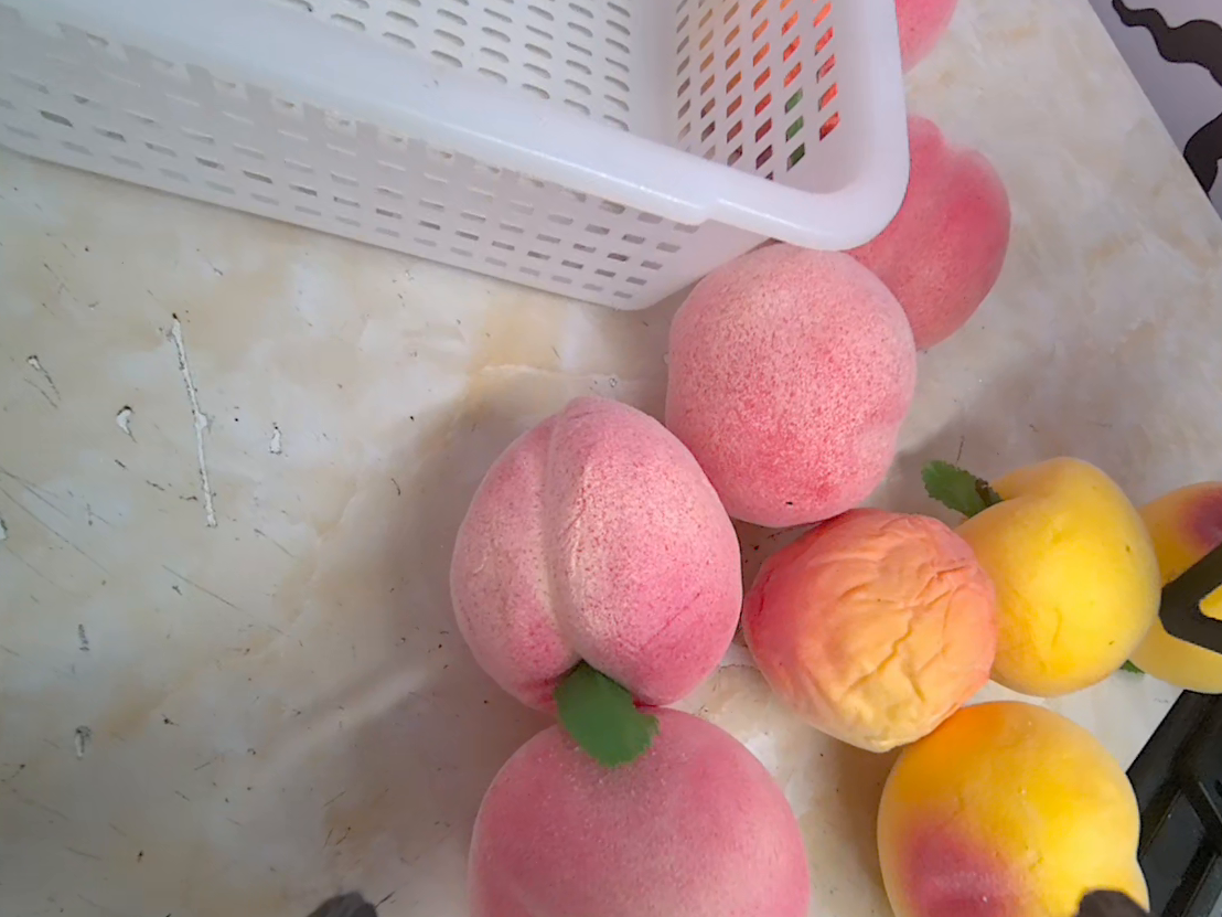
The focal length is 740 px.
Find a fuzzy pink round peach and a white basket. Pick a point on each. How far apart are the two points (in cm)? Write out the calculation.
Fuzzy pink round peach: pixel (793, 345), depth ≈ 20.2 cm
White basket: pixel (690, 93), depth ≈ 27.9 cm
Difference in the image plane ≈ 11.1 cm
Depth difference = 27.9 − 20.2 = 7.7 cm
Distance = √(difference in the image plane² + depth difference²) = √(11.1² + 7.7²) = 13.5 cm
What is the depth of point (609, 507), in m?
0.169
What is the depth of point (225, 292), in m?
0.212
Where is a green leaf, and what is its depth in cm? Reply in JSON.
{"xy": [602, 718], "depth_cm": 15.6}
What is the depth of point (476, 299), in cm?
24.7
